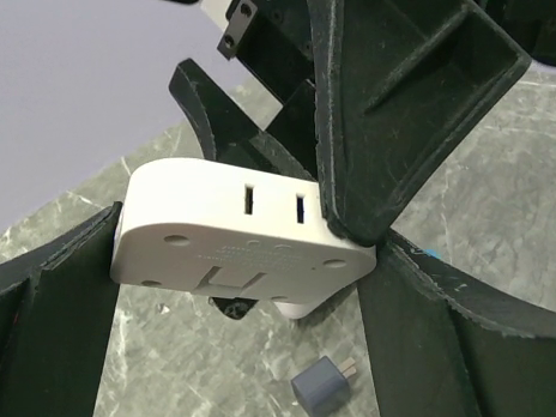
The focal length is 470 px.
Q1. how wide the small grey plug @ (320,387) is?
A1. approximately 37 mm

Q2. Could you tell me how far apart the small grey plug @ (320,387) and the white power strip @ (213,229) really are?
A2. approximately 280 mm

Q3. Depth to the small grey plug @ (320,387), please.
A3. approximately 333 mm

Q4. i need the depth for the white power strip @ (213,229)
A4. approximately 100 mm

